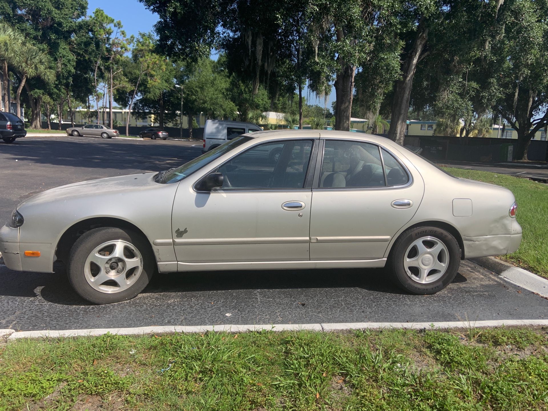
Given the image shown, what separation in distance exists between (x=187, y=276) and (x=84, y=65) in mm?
52370

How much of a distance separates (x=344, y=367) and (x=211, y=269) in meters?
1.72

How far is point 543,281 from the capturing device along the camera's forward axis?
14.9 feet

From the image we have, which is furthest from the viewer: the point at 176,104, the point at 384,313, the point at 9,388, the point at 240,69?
the point at 176,104

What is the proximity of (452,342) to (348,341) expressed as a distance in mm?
733

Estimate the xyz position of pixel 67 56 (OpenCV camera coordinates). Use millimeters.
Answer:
(-21890, -15830, 45844)

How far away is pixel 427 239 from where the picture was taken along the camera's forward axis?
4223 millimetres

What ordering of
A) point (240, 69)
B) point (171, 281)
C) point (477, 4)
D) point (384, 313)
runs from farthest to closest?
point (240, 69) > point (477, 4) > point (171, 281) > point (384, 313)

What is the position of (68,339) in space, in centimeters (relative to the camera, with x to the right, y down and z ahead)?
(-149, 97, 312)

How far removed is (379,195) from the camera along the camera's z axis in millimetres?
4152

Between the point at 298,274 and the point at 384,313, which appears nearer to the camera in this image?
the point at 384,313

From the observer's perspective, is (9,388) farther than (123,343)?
No

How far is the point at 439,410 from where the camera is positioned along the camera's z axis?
242 centimetres

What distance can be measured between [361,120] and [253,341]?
35510mm

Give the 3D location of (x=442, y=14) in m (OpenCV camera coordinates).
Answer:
(5.28, -5.99, 13.55)

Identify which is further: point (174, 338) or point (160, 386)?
point (174, 338)

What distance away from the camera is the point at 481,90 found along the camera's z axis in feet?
69.6

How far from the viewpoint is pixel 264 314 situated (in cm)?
376

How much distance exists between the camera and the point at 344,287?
450cm

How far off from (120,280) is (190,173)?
3.84 feet

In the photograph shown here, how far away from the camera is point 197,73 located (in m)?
51.6

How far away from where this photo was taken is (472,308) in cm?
397

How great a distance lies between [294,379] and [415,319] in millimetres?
1502
